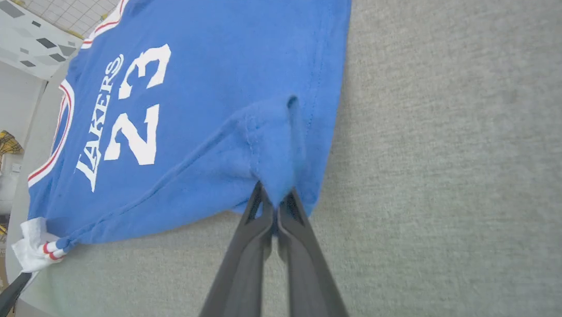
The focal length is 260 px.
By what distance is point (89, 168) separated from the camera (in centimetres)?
27.3

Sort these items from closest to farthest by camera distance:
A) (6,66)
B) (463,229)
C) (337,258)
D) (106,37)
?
(463,229) → (337,258) → (106,37) → (6,66)

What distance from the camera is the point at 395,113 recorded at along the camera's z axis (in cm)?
13.3

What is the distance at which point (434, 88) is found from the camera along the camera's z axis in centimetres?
12.6

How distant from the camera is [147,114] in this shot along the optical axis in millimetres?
229

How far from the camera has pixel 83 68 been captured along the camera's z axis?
1.219ft

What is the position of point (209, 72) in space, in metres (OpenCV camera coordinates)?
(-0.056, -0.068, 0.198)

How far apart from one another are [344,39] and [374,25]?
0.017 metres

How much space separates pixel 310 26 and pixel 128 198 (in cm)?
20.2

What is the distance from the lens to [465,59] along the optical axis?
0.122 meters

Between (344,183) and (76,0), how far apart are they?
1.320 metres

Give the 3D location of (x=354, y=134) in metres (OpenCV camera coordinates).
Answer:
(0.040, -0.013, 0.141)

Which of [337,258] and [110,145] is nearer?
[337,258]

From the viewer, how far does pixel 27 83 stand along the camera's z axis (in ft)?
4.811

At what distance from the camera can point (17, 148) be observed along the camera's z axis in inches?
46.39

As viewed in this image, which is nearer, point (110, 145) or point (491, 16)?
point (491, 16)

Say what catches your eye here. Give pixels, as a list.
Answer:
- hem (272, 142)

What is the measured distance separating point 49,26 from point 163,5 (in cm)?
123.7
